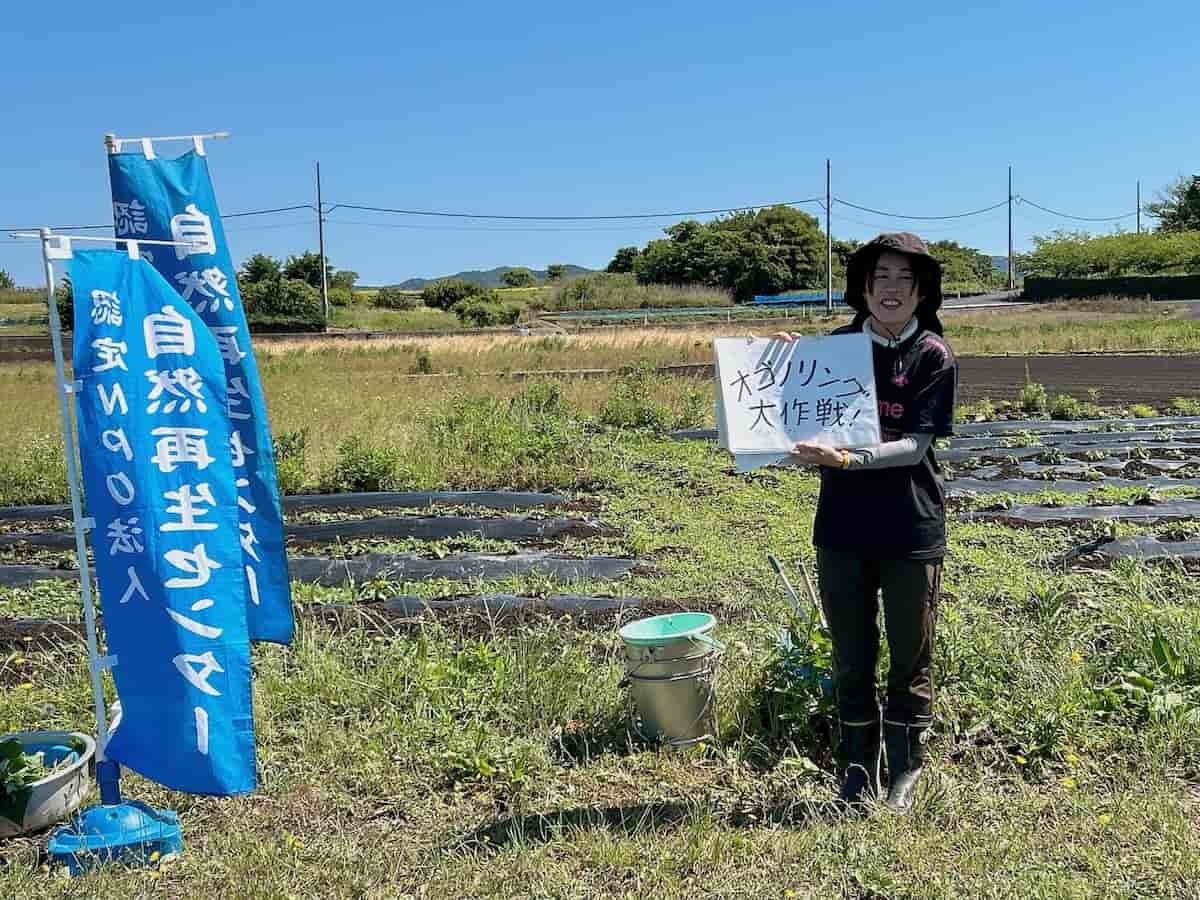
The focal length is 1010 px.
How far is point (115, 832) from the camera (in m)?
2.832
